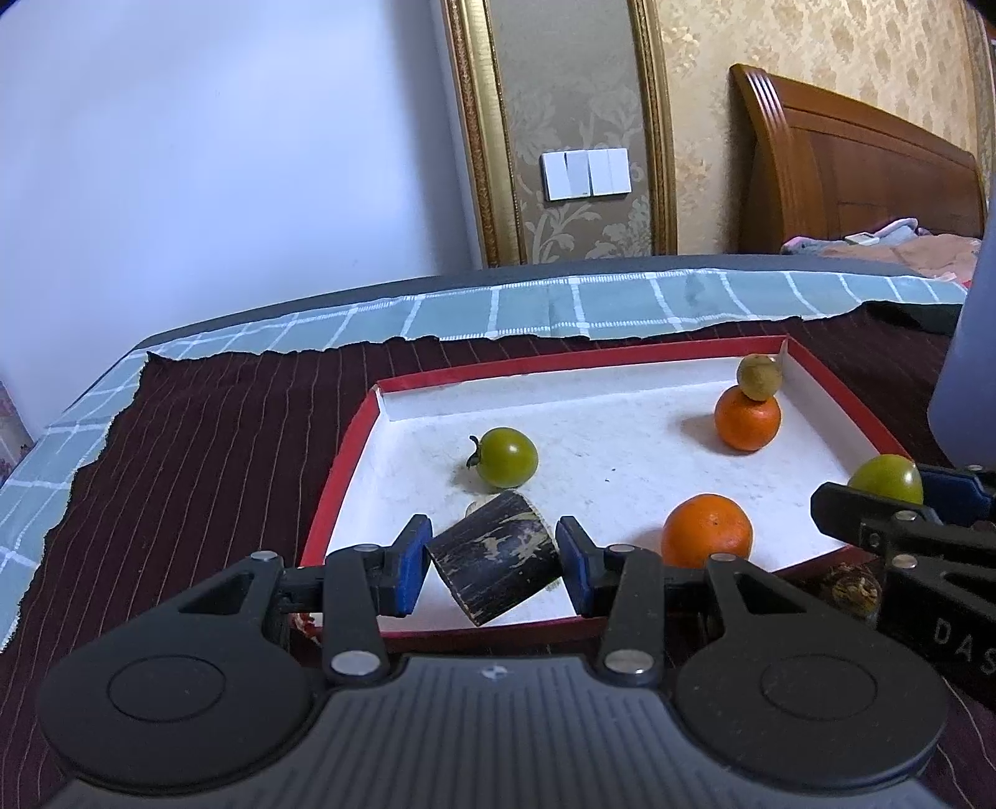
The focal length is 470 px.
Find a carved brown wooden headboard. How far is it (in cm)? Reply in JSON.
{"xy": [853, 180], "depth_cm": 83.6}
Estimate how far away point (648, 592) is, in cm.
8.1
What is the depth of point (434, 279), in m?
0.610
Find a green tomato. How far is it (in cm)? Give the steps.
Location: (507, 457)
Edge pixels: (481, 436), (527, 480)
Apparent span = sqrt((527 - 481)^2 + (480 - 436)^2) = 64 px
Actual span: about 3.5 cm
Distance = focal length * actual span / apparent span = 470 * 3.5 / 64 = 25.7 cm
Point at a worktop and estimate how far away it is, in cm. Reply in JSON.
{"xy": [560, 305], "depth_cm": 48.3}
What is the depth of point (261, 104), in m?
0.641
